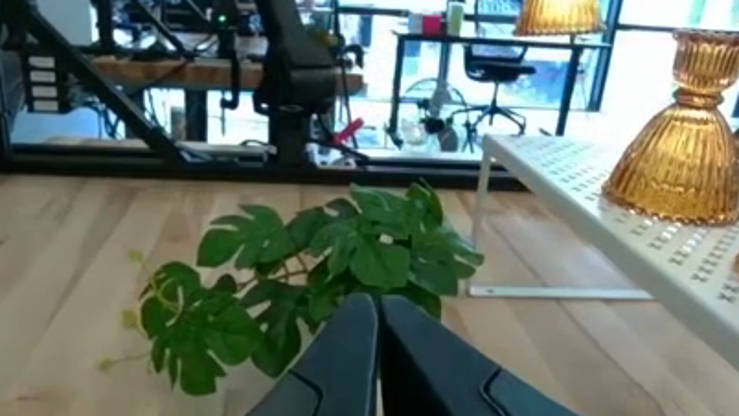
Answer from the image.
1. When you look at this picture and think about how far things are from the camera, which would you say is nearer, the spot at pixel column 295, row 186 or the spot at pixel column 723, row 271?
The spot at pixel column 723, row 271 is closer.
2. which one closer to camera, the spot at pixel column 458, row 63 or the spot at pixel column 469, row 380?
Closer: the spot at pixel column 469, row 380
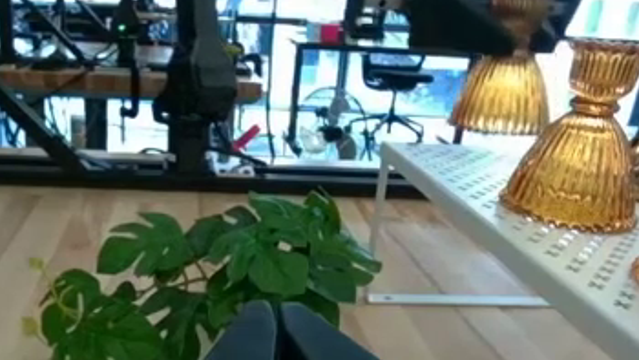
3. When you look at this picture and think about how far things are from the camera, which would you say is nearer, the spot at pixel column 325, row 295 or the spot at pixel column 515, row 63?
The spot at pixel column 325, row 295 is closer.
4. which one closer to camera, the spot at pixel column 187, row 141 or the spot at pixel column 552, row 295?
Closer: the spot at pixel column 552, row 295
